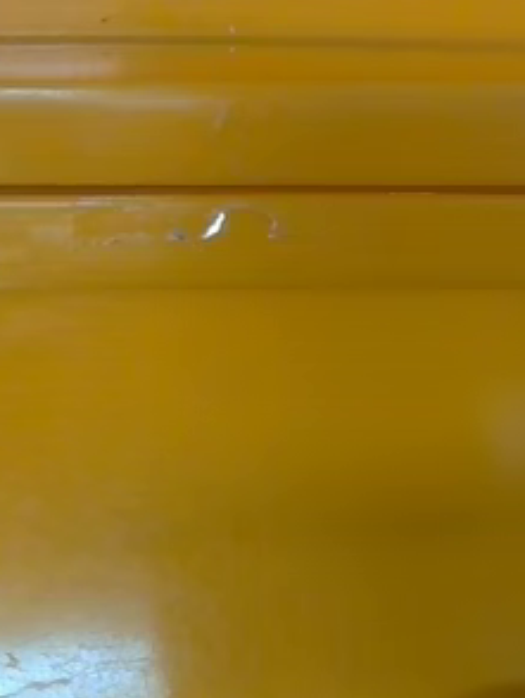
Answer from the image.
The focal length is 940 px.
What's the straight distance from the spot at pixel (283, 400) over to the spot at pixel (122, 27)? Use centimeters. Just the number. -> 9.0
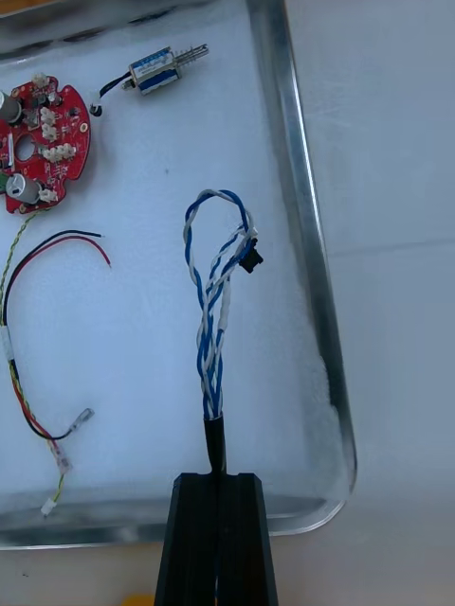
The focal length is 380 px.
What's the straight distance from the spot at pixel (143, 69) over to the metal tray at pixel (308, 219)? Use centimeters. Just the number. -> 14.2
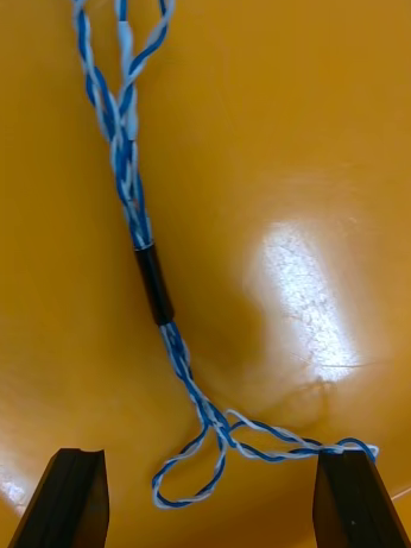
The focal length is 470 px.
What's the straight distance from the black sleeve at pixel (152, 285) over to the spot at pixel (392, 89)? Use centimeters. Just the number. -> 7.2
